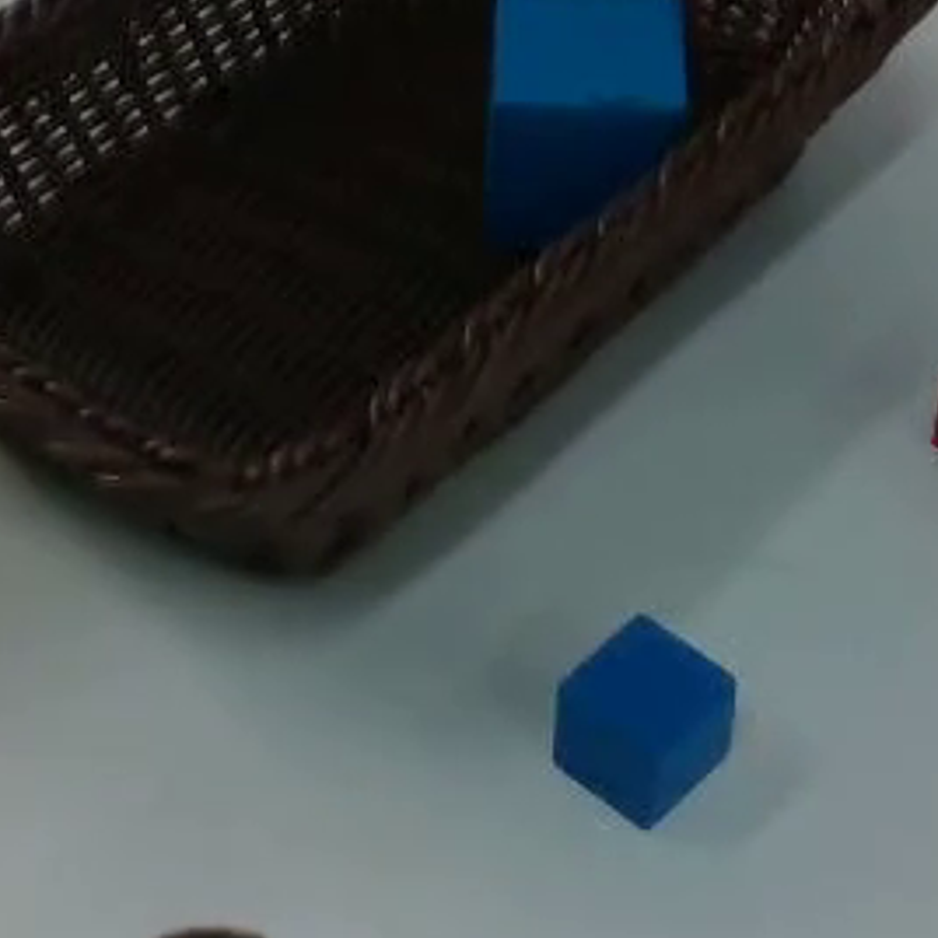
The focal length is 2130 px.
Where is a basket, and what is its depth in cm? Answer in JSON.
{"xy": [162, 218], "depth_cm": 60.6}
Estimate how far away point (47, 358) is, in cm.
56.8
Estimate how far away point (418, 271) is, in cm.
58.7
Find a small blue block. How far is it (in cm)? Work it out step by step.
Pixel: (645, 708)
Opposite edges: (583, 779), (704, 658)
Span in pixels = sqrt((704 - 583)^2 + (779 - 658)^2) = 171 px
True span ≈ 3.8 cm
Distance = focal length * true span / span in pixels = 2130 * 3.8 / 171 = 47.3 cm
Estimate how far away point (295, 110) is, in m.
0.638
